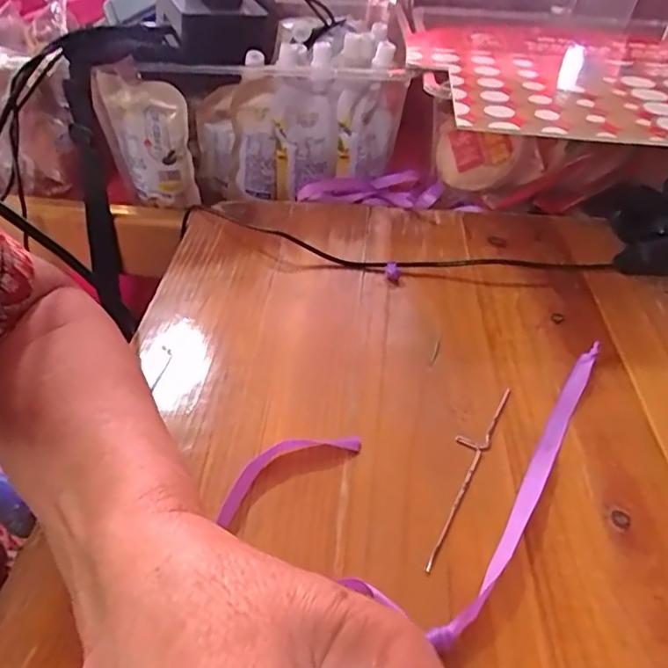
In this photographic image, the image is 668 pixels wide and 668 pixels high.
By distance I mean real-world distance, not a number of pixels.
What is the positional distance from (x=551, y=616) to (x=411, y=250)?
0.924ft

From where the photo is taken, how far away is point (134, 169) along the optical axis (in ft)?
1.821

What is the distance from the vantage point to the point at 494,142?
50.6cm

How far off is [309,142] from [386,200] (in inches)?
3.47

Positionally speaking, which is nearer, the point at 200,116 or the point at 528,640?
the point at 528,640

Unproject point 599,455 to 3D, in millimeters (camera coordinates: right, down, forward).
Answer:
(135, 62, 300)

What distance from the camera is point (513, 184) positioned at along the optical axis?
20.11 inches

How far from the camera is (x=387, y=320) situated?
0.383m

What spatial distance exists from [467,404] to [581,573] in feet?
0.336

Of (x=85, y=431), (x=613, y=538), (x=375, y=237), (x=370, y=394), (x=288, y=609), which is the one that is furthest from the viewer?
(x=375, y=237)

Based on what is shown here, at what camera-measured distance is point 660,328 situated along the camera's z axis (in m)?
0.387

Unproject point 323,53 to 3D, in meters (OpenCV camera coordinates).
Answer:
(-0.008, -0.236, 0.495)

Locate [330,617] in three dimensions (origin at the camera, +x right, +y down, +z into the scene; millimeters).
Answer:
(-1, 64, 133)

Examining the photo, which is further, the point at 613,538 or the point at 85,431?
the point at 613,538

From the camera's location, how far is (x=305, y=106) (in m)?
0.518

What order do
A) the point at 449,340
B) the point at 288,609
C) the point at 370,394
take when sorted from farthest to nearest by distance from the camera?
1. the point at 449,340
2. the point at 370,394
3. the point at 288,609

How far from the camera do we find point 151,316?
400 mm

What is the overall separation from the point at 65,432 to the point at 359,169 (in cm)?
39.8

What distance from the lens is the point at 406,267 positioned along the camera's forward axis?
426 millimetres

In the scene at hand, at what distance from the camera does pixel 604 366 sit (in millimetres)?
352

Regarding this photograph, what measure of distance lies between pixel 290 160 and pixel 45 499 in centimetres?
40.2

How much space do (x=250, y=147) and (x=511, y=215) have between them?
24.0 centimetres

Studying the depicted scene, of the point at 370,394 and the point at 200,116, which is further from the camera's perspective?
the point at 200,116
